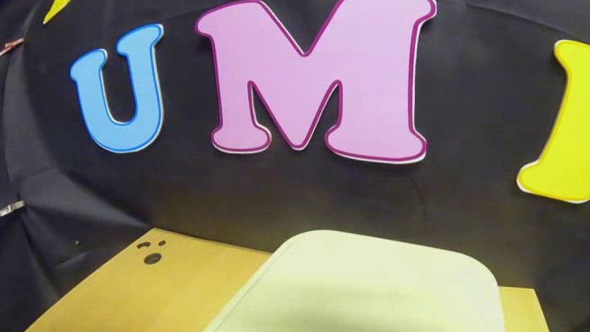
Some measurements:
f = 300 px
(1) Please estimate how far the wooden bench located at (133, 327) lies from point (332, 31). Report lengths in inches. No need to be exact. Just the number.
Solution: 27
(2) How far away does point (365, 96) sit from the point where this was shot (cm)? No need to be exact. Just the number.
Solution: 38
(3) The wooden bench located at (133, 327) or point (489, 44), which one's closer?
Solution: point (489, 44)
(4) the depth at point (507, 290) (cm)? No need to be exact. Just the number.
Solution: 44
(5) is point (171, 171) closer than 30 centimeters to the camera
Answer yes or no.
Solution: no
